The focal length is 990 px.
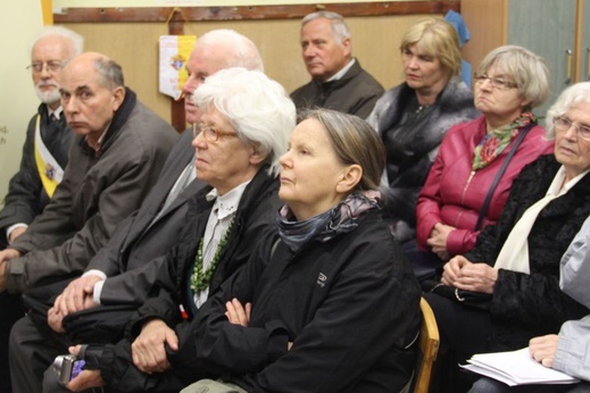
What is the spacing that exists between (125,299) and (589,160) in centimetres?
140

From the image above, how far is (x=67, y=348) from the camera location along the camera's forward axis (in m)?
3.18

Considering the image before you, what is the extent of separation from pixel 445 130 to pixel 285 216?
4.96 ft

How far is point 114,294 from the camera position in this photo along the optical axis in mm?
2965

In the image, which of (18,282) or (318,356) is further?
(18,282)

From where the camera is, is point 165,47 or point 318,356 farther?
point 165,47

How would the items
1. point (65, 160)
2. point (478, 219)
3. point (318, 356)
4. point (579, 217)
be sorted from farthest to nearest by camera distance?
point (65, 160), point (478, 219), point (579, 217), point (318, 356)

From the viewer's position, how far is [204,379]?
2.25 m

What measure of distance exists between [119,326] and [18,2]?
1.89 m

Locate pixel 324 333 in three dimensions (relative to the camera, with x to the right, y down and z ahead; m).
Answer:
(0.06, 0.29, 2.10)

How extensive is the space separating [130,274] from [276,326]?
34.6 inches

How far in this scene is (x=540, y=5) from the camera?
16.4 ft

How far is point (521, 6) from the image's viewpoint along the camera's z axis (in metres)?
4.95

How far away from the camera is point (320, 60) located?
4.49 m

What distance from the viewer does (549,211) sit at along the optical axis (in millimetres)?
2782

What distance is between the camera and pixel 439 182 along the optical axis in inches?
138

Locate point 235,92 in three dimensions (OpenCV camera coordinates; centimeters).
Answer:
(-16, -29, 276)

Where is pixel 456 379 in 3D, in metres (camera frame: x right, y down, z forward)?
(0.48, 0.54, 2.92)

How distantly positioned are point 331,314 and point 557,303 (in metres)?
0.83

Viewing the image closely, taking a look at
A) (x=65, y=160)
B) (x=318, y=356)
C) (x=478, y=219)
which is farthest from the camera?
(x=65, y=160)

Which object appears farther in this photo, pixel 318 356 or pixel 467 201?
pixel 467 201

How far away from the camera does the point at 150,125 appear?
350 cm

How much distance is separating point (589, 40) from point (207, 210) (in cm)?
302
